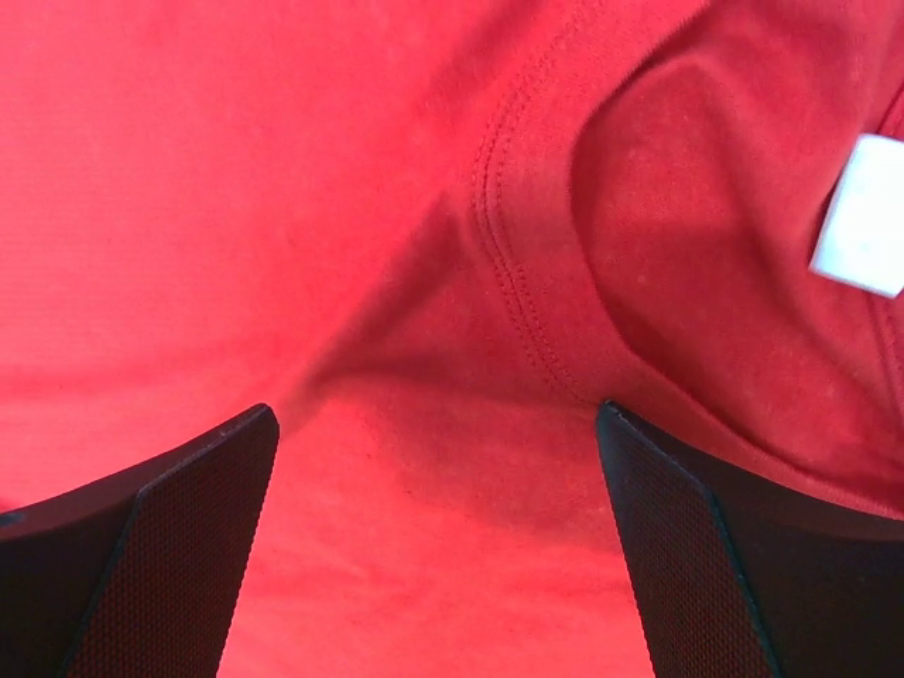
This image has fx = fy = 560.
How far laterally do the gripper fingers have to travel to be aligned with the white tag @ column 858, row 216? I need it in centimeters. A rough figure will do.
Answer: 9cm right.
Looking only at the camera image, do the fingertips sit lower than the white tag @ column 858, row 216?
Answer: Yes.
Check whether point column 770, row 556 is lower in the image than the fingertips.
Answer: Yes.
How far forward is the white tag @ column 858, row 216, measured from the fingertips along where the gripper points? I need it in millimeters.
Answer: 10mm.
